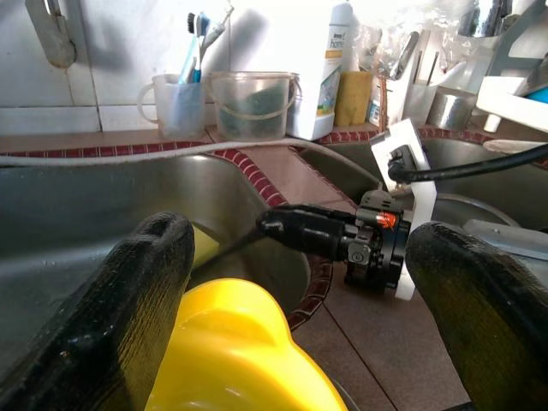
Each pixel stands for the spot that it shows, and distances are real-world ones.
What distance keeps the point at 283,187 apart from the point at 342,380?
23.3 centimetres

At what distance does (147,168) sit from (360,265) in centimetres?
33.6

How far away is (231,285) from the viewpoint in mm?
165

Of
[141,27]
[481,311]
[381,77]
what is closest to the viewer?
[481,311]

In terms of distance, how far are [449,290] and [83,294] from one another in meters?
0.08

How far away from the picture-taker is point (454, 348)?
3.17 inches

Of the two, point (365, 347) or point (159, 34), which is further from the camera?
point (159, 34)

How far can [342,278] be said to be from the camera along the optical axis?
0.877 ft

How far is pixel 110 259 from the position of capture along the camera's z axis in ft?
0.24

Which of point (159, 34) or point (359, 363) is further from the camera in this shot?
point (159, 34)

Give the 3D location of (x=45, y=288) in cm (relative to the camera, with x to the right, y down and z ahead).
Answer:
(-29.3, 10.8, 43.6)

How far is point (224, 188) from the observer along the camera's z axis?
479mm

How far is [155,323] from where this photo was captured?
0.07 meters

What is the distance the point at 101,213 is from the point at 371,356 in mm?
397

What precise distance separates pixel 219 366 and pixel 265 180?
0.27 metres

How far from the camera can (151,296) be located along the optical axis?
0.236ft

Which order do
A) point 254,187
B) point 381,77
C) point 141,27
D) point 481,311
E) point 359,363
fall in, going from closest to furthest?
point 481,311
point 359,363
point 254,187
point 141,27
point 381,77

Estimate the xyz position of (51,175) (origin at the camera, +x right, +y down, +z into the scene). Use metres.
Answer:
(-0.272, -0.034, 0.417)

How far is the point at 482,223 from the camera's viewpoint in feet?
0.75

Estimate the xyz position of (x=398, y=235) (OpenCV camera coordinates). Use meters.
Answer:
(0.079, 0.021, 0.223)

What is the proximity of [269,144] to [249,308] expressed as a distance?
1.162 feet

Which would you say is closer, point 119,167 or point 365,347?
point 365,347

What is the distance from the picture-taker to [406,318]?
0.24m
